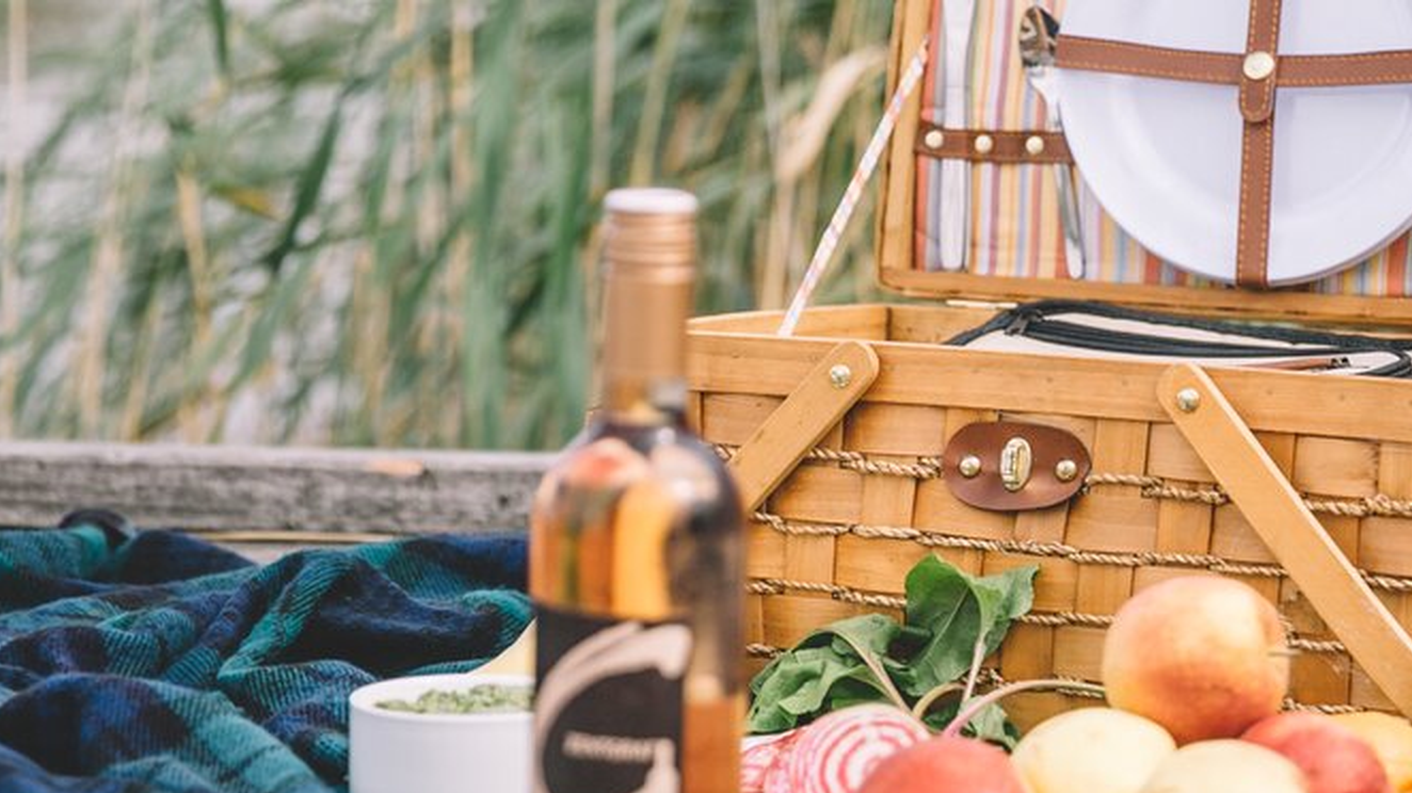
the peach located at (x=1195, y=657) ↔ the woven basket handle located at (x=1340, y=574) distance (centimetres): 13
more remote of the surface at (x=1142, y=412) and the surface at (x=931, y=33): surface at (x=931, y=33)
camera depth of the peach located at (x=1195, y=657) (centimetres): 154
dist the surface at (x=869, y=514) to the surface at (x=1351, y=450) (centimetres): 26
